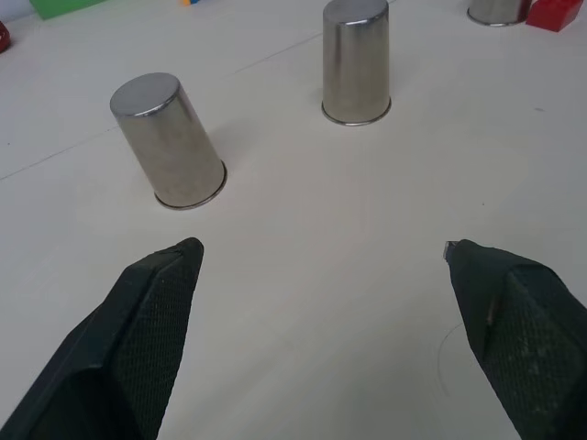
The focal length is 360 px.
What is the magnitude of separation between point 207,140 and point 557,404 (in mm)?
242

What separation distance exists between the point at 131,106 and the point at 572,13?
0.38 metres

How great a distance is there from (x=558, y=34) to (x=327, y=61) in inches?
8.75

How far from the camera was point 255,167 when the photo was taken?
278 millimetres

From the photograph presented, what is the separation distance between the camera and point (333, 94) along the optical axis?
282 millimetres

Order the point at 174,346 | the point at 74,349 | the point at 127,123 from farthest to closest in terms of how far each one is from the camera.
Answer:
the point at 127,123
the point at 174,346
the point at 74,349

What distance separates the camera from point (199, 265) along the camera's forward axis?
103 mm

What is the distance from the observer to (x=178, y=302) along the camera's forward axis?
0.273 feet

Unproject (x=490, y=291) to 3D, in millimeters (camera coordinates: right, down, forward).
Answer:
(42, 15, 77)

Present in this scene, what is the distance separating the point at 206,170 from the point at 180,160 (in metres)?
0.02

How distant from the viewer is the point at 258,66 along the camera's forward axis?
36.0 cm

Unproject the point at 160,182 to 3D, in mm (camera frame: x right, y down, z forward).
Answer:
(-93, -27, 252)

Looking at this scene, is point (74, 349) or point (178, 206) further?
point (178, 206)

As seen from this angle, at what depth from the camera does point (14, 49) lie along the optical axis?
1.650ft

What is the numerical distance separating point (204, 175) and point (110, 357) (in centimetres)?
21.1

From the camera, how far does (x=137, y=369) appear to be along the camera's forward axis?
0.06 metres

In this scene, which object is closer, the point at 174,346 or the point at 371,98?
the point at 174,346

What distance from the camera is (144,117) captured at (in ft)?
0.70

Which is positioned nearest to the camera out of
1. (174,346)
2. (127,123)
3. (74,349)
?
(74,349)

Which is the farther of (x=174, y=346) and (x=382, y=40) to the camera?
(x=382, y=40)

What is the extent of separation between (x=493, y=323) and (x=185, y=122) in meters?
0.21

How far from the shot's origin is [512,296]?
0.229 ft

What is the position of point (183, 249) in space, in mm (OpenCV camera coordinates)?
(-28, 7, 92)
